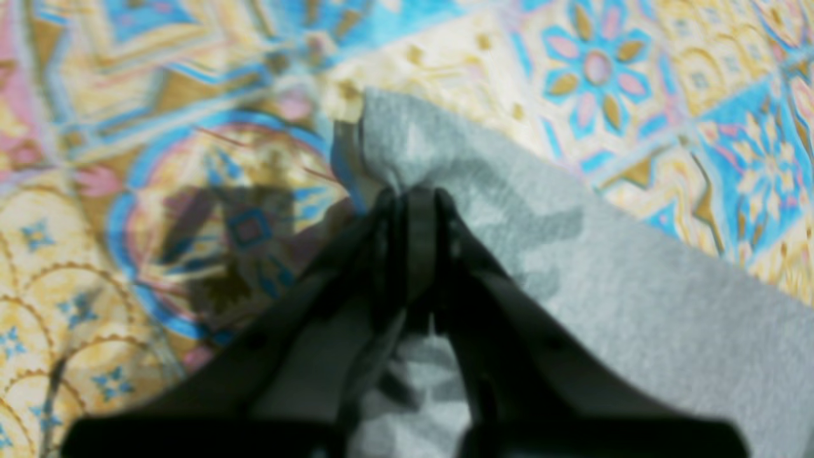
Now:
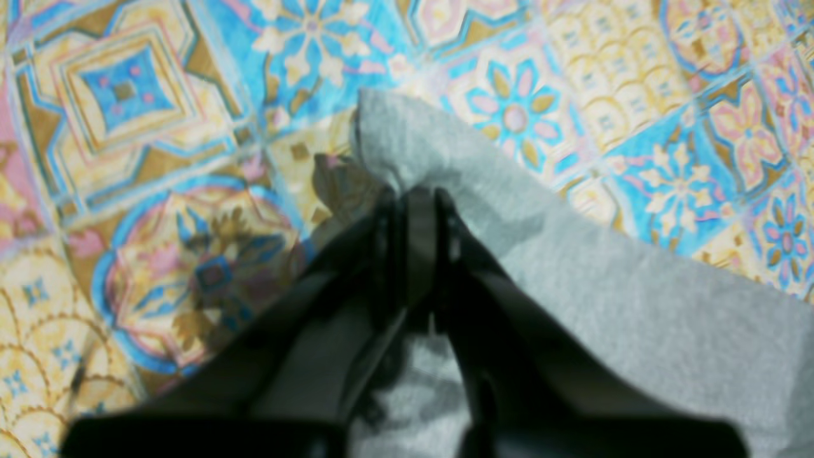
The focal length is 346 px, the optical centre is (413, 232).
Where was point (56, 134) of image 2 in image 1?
[59, 49]
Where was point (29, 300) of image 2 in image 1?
[30, 245]
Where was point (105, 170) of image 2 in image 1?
[116, 95]
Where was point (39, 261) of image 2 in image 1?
[41, 199]
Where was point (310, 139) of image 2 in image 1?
[359, 75]
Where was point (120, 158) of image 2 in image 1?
[132, 81]
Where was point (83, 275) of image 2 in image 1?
[96, 218]
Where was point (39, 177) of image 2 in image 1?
[39, 98]
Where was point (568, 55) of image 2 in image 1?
out of view
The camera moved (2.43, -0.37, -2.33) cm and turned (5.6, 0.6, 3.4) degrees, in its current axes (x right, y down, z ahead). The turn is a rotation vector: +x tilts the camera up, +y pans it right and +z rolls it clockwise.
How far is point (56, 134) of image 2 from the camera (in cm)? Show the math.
Match in image 1: (59, 49)
Lens distortion: too large to triangulate
Estimated depth: about 14.6 cm
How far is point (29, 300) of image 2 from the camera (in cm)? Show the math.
Match in image 1: (30, 245)
Lens distortion: too large to triangulate
Estimated depth: about 13.9 cm
